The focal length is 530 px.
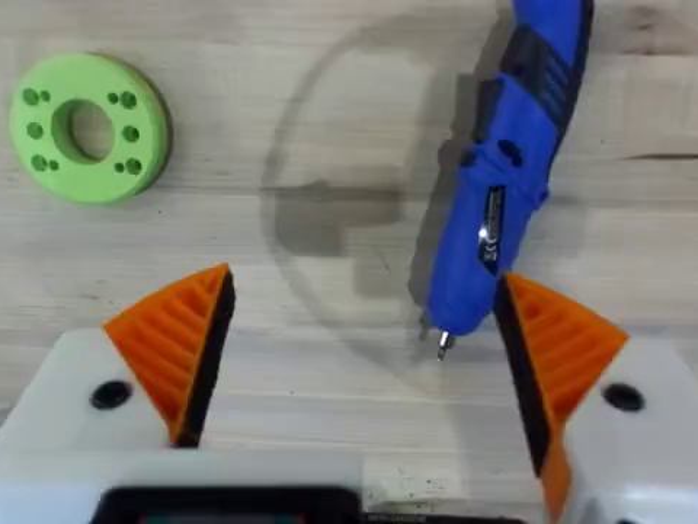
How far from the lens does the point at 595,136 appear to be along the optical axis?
32.4 cm

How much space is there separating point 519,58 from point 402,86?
0.070 m

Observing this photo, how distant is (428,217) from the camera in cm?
34.2

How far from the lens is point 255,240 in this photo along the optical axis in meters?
0.351

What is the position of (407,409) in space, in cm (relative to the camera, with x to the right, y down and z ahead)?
(4.2, 10.7, 38.5)

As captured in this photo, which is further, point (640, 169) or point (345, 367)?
point (345, 367)

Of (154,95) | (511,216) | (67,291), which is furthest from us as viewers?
(67,291)

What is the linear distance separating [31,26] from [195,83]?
0.333 ft

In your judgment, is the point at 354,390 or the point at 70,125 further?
the point at 354,390

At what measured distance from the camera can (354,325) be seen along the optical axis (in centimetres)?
36.6

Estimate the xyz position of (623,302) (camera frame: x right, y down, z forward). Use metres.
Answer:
(0.183, 0.027, 0.355)

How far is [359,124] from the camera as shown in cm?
32.6

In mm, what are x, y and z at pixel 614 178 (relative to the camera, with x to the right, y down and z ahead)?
(166, -52, 331)

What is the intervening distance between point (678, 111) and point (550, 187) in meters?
0.086

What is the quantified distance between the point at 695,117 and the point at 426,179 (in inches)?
6.51

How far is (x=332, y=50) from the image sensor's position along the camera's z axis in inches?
12.36

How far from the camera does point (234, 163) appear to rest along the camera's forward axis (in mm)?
336

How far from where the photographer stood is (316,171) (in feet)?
1.101

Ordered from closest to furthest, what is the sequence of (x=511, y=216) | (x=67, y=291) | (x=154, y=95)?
(x=511, y=216) → (x=154, y=95) → (x=67, y=291)

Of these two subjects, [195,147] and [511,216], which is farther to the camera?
[195,147]

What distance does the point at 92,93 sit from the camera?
1.002ft

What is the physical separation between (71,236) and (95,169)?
61mm

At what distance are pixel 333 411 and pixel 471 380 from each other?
101 millimetres
